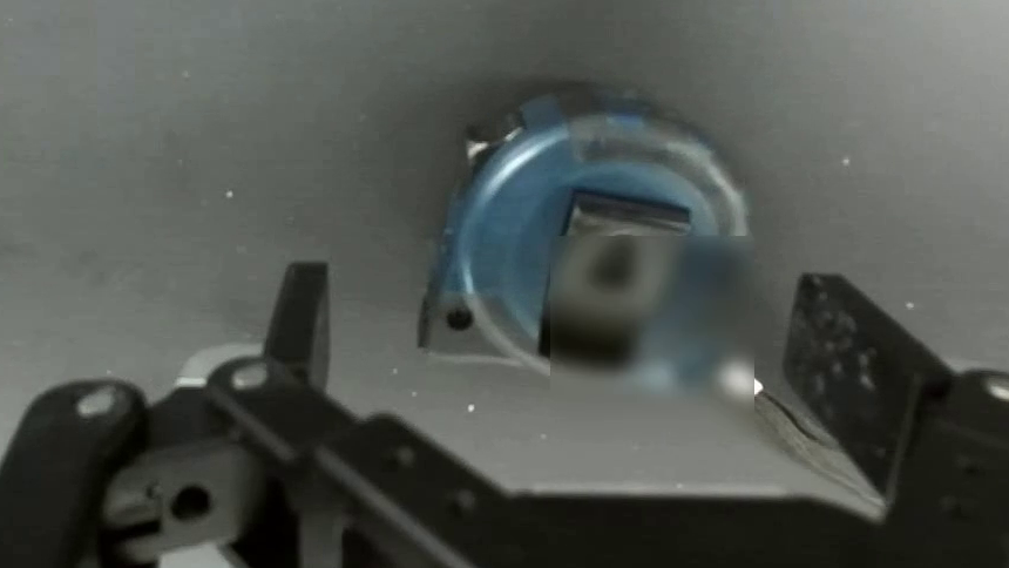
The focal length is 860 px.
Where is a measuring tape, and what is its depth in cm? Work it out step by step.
Position in the image: (509, 245)
Edge pixels: (583, 370), (629, 93)
Span in the image = √((629 − 583)² + (370 − 93)²) = 281 px
Real span ≈ 5.9 cm
Distance = focal length × real span ÷ span in the image = 860 × 5.9 ÷ 281 = 18.1 cm
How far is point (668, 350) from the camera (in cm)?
17.2
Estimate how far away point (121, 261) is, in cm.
21.3
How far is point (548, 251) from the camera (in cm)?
17.2
